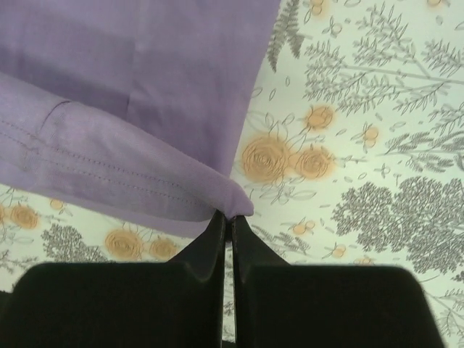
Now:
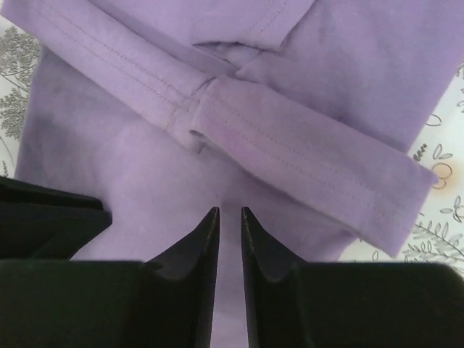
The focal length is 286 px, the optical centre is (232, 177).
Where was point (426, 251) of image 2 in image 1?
[320, 67]
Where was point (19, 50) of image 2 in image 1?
out of view
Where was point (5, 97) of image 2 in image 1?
out of view
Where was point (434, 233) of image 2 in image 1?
[322, 50]
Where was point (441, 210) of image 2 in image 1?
[322, 31]
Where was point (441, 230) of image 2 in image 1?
[326, 47]
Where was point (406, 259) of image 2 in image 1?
[308, 77]
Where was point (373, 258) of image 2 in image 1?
[286, 84]
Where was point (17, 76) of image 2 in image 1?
out of view
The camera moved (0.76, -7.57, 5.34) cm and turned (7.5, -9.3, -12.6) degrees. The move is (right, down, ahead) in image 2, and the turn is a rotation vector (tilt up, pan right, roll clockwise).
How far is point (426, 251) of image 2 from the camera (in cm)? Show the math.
Match in image 1: (320, 67)
Lens distortion: small
Corrected for the turn = (320, 67) rotated by (-7.5, 9.3, 12.6) degrees = (388, 129)
Disparity in y = 129 − 251 = -122 px
Pixels from centre = 129 − 177 = -48 px
Depth = (focal length × move down − pixels from centre × move ahead) / disparity = (286 × (-7.57) − (-48) × 5.34) / (-122) = (-2165.02 − (-256.32)) / (-122) = -1908.7 / (-122) = 15.6 cm
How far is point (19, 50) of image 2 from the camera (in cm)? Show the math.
Match in image 1: out of view, so can't triangulate
Estimated depth ≈ 20.2 cm
